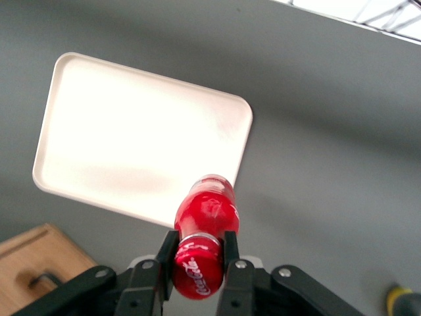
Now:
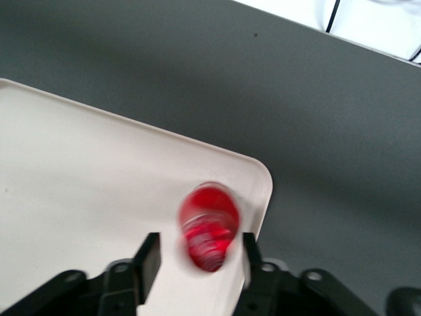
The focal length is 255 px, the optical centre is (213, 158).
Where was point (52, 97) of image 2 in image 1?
[104, 63]
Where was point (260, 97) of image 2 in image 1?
[243, 55]
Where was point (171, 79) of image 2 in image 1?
[181, 46]
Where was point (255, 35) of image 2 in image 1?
[238, 10]
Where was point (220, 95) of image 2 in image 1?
[215, 55]
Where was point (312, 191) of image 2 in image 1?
[280, 119]
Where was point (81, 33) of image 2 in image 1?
[118, 17]
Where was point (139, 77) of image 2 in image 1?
[160, 46]
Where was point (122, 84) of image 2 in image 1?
[149, 51]
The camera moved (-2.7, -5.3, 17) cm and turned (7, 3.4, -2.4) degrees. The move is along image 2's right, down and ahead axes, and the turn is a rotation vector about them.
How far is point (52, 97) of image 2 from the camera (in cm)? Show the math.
Match in image 1: (104, 63)
Lens distortion: small
Without the rotation = (104, 63) rotated by (-7, -3.4, 2.4) degrees = (94, 90)
Shift in x = 94 - 52 = 42 px
Pixels from centre = 94 - 213 = -119 px
Depth = (focal length × move right - pixels from centre × move ahead) / shift = (255 × (-2.7) - (-119) × 17) / 42 = (-688.5 - (-2023)) / 42 = 1334.5 / 42 = 31.8 cm
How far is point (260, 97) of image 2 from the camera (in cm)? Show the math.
Match in image 1: (243, 55)
Lens distortion: small
Without the rotation = (243, 55) rotated by (-7, -3.4, 2.4) degrees = (230, 91)
Shift in x = 230 - 260 = -30 px
Pixels from centre = 230 - 213 = 17 px
Depth = (focal length × move right - pixels from centre × move ahead) / shift = (255 × (-2.7) - 17 × 17) / (-30) = (-688.5 - 289) / (-30) = -977.5 / (-30) = 32.6 cm
